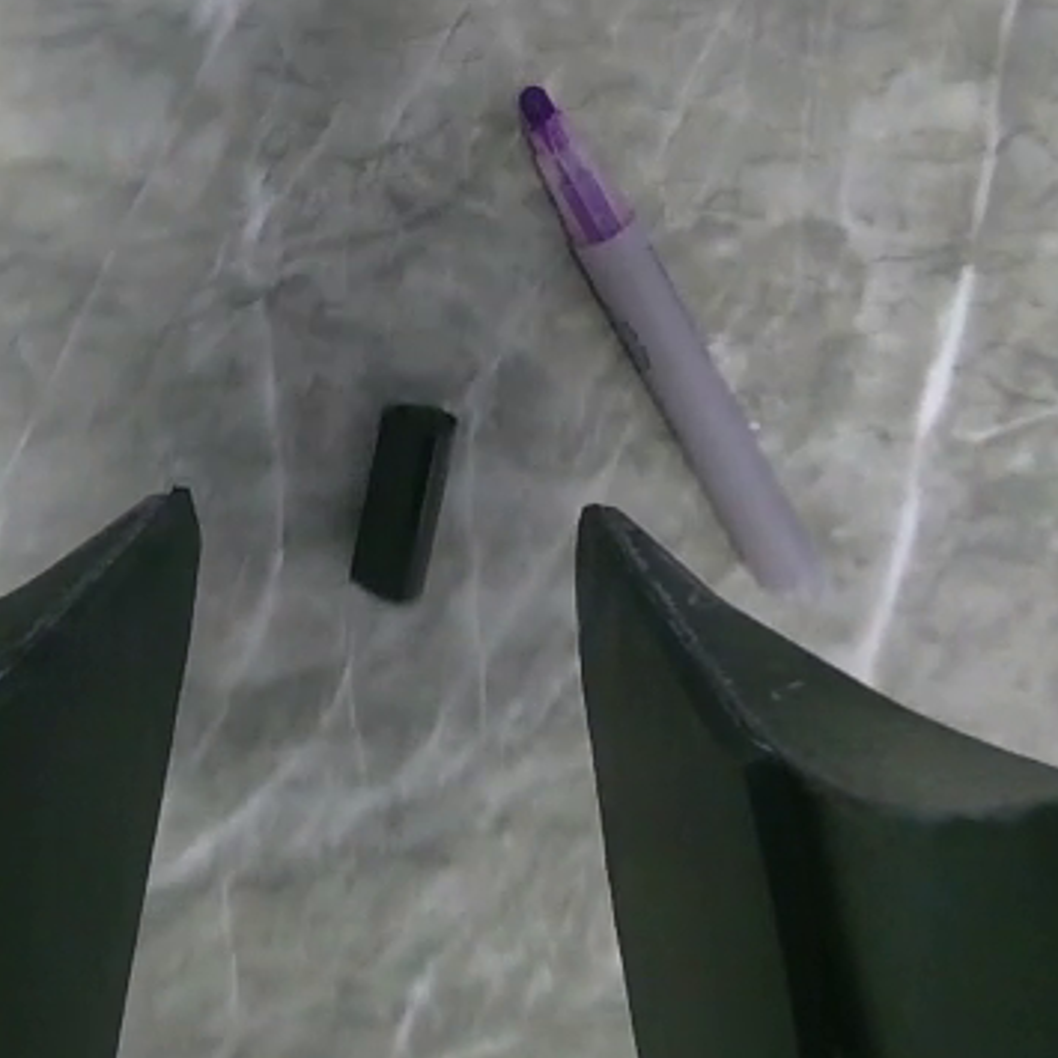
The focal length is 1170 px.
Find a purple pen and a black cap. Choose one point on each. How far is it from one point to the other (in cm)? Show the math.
Purple pen: at (663, 338), depth ~ 18.8 cm
Black cap: at (403, 499), depth ~ 18.6 cm
Offset across the image ~ 4.9 cm
Depth offset = 18.8 - 18.6 = 0.2 cm
Total distance = sqrt(offset across the image**2 + depth offset**2) = sqrt(4.9**2 + 0.2**2) = 4.9 cm
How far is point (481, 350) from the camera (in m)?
0.189
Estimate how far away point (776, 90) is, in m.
0.191
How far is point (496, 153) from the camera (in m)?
0.181
